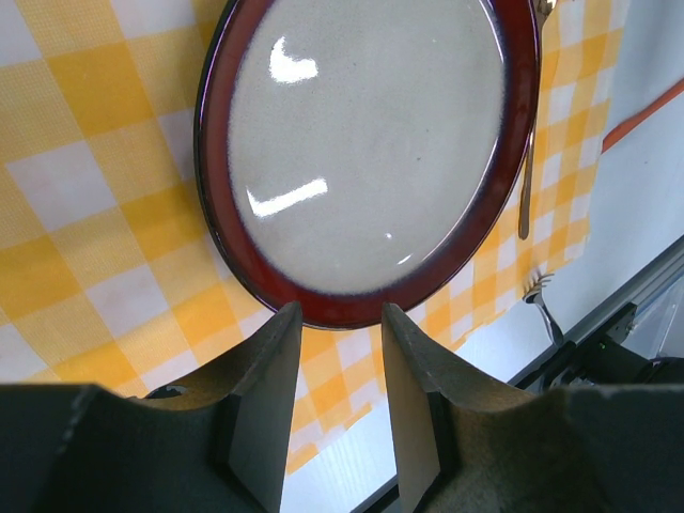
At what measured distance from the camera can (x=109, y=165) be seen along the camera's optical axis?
150 mm

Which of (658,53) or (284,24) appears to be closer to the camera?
(284,24)

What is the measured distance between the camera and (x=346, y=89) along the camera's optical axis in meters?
0.185

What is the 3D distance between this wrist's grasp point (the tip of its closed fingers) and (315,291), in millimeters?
75

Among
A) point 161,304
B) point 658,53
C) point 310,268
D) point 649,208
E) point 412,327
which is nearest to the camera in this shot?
point 412,327

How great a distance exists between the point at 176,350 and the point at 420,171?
15.5cm

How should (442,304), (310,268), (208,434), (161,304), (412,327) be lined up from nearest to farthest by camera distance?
(208,434)
(412,327)
(161,304)
(310,268)
(442,304)

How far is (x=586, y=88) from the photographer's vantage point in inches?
11.93

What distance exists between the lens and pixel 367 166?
0.209 m

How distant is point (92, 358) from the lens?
174 millimetres

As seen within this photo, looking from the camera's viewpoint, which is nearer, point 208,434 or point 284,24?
point 208,434

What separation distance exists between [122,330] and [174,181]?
0.222 ft

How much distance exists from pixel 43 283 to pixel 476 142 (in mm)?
225

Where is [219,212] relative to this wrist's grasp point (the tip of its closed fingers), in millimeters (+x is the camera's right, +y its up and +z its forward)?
(-48, 37, 15)

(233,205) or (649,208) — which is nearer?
(233,205)

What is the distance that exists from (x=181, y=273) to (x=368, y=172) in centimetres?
10.1

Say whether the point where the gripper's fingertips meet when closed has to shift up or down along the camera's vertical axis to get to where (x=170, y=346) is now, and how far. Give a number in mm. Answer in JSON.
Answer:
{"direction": "down", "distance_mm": 21}

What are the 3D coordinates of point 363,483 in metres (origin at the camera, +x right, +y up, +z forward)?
(0.017, -0.195, 0.370)

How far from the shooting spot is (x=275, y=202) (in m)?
0.188

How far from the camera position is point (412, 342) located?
0.343ft

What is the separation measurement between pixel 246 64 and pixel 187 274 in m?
0.090

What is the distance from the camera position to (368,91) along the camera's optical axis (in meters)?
0.192

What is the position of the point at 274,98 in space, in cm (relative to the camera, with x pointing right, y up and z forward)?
(-2.8, 6.6, 16.8)

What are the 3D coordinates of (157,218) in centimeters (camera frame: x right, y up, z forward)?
(-7.5, 1.8, 16.7)

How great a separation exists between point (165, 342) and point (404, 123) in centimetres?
15.6

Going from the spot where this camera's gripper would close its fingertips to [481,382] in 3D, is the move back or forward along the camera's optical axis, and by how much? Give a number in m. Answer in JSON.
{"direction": "back", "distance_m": 0.070}

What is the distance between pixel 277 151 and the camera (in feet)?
0.585
